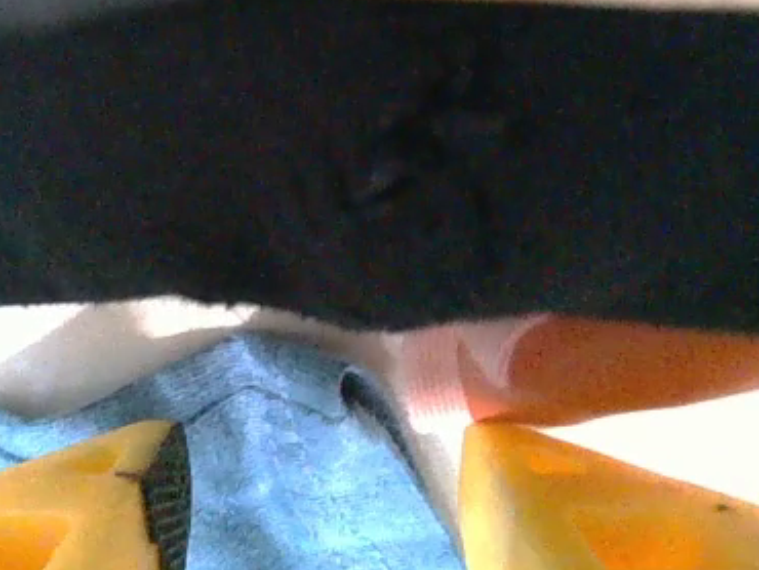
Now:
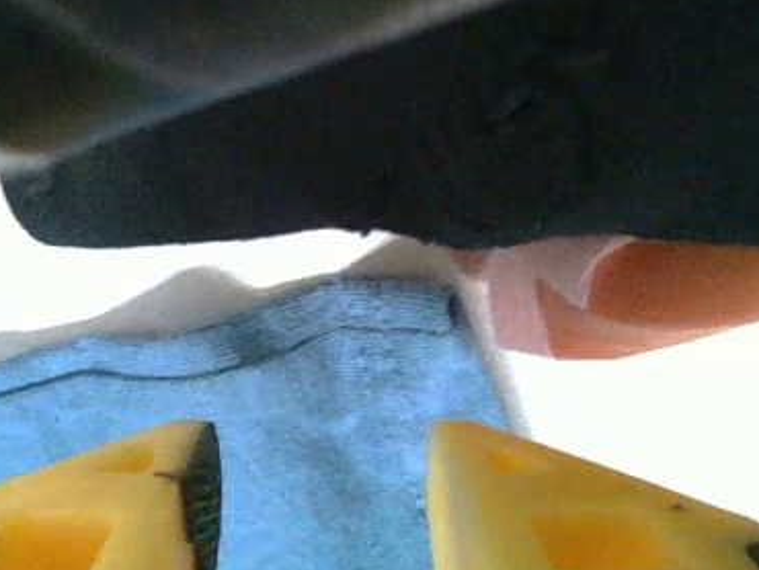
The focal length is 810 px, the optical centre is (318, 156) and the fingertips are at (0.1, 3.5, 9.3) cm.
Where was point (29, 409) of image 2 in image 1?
out of view
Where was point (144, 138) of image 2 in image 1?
out of view
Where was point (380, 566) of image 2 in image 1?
out of view
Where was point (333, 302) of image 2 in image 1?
[234, 360]
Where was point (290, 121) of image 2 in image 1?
[112, 193]
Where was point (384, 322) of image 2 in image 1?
[285, 392]
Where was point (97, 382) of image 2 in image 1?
out of view
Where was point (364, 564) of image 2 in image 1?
out of view
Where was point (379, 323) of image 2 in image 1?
[281, 390]
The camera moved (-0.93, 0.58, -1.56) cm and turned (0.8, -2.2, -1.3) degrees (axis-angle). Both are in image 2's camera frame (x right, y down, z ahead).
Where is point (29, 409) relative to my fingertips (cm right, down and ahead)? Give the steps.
Match in image 1: out of view, so can't triangulate
Depth ~ 13.3 cm
Right of the camera = (x - centre x) * depth / focal length = (29 - 318) * 13.3 / 810 = -4.7 cm
Down from the camera = (y - centre y) * depth / focal length = (409 - 156) * 13.3 / 810 = 4.2 cm
Offset = (right, down, depth) - fingertips = (-4.7, 4.2, 13.3) - (0.1, 3.5, 9.3) = (-4.8, 0.7, 4.0) cm
If I closed now, would that point be between the fingertips? no
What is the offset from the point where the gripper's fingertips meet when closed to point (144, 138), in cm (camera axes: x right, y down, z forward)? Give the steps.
Match in image 1: out of view, so can't triangulate
Depth ~ 8.7 cm
Right of the camera = (x - centre x) * depth / focal length = (144 - 318) * 8.7 / 810 = -1.9 cm
Down from the camera = (y - centre y) * depth / focal length = (138 - 156) * 8.7 / 810 = -0.2 cm
Offset = (right, down, depth) - fingertips = (-1.9, -0.2, 8.7) - (0.1, 3.5, 9.3) = (-2.0, -3.7, -0.6) cm
If I closed now, would that point be between the fingertips? no
